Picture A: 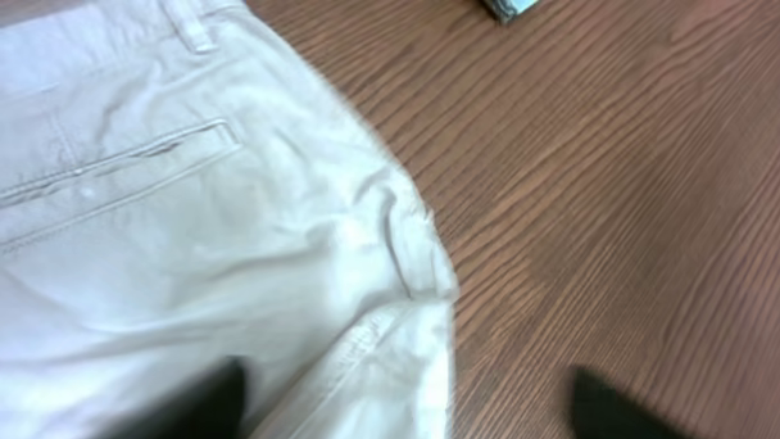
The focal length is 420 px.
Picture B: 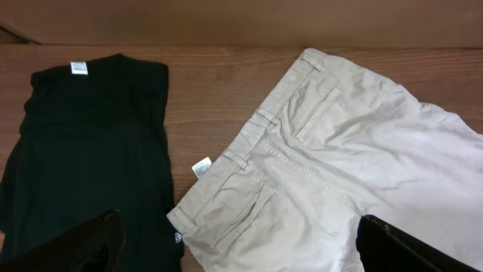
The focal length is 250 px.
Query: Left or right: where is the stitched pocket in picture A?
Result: left
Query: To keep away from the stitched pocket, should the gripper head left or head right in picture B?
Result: left
